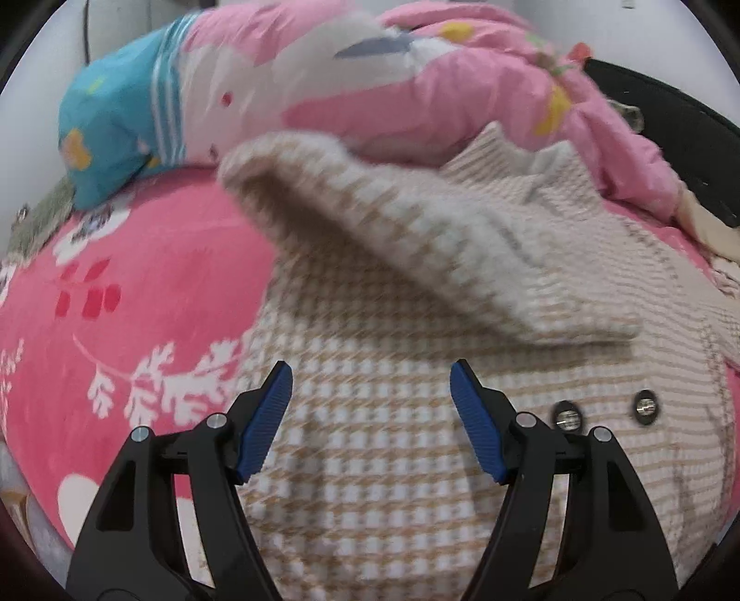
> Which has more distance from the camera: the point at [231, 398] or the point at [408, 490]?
point at [231, 398]
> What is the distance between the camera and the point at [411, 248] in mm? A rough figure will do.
142
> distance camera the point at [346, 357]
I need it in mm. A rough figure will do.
164
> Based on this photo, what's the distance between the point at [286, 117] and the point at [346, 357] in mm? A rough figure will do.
326
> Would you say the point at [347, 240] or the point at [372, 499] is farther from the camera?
point at [347, 240]
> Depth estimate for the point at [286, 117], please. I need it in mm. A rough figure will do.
313
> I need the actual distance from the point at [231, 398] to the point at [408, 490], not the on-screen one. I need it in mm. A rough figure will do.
115
